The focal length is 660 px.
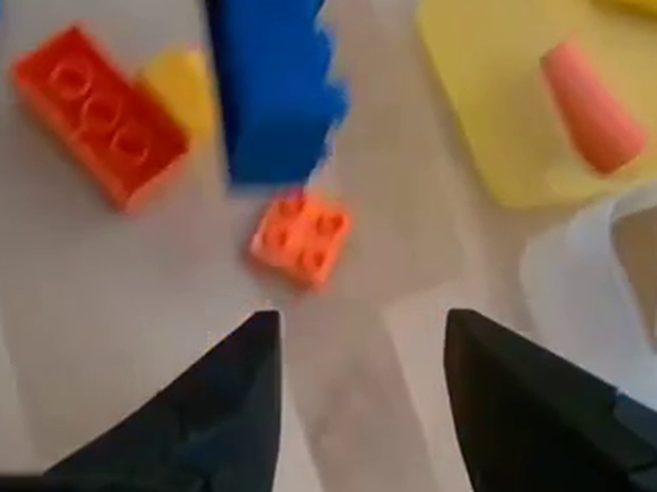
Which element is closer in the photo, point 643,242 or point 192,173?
point 192,173

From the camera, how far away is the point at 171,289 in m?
0.251

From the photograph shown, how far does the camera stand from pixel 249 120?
0.434ft

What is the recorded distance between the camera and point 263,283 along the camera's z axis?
0.863 feet

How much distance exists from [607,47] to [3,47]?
0.288 meters

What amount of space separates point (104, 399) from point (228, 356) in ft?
0.556

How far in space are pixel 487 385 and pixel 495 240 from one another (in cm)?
21.6

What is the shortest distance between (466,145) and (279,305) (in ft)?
0.384

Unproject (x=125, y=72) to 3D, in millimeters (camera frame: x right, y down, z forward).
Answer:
(-82, -70, 262)

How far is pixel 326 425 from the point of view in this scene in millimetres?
260

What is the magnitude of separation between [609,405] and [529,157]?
0.669ft

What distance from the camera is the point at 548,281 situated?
307 millimetres

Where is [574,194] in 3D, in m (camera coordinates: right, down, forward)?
(0.093, -0.020, 0.255)

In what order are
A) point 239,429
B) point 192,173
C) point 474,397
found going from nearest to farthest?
point 239,429 → point 474,397 → point 192,173

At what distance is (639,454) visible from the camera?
2.53 inches

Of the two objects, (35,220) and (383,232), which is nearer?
(35,220)

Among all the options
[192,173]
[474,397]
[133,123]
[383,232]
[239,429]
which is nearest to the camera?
[239,429]

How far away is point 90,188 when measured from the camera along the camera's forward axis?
0.249 meters

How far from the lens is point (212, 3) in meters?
0.153

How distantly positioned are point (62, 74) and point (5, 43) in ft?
0.120

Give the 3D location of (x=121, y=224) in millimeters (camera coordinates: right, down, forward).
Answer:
(-79, -8, 250)

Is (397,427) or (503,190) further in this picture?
(503,190)

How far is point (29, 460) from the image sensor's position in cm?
22.4
